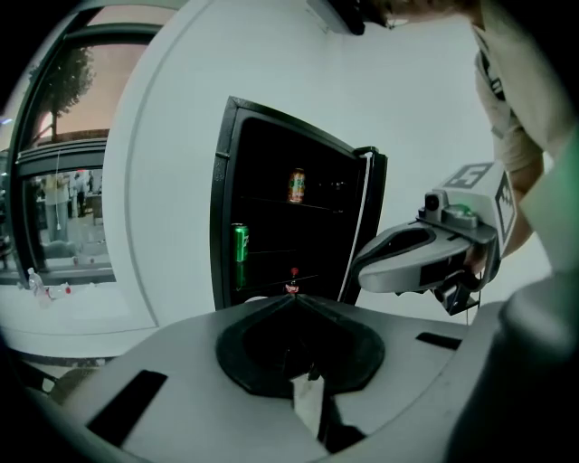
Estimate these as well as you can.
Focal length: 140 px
The depth at the green can at 240,241 is 39.2 cm.
From the green can at 240,241 to the orange can at 296,185 it is 24.7 cm.
The camera's distance to the orange can at 296,185 comes out to 42.3 cm.
In camera coordinates, the point at 202,136 has a depth of 40.3 cm.
In the comparison between the point at 175,279 and the point at 386,122, the closer to the camera is the point at 175,279.
In the real scene, the point at 369,143 and the point at 375,130 are separated by 8.5 cm, point to point.
Seen from the camera, the point at 375,130 lies at a depth of 58.6 cm.
